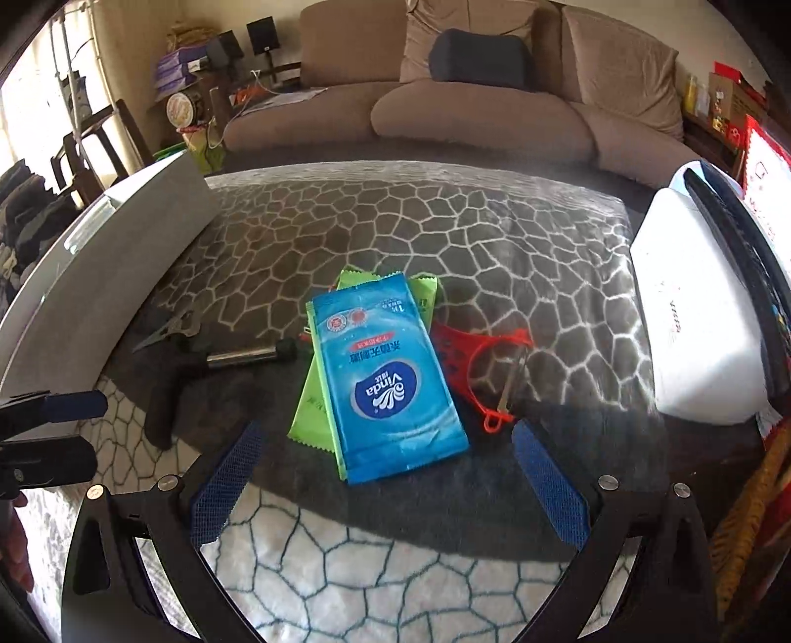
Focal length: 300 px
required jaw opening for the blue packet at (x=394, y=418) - 2.7 inches
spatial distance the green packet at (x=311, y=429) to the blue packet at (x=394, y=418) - 1.9 inches
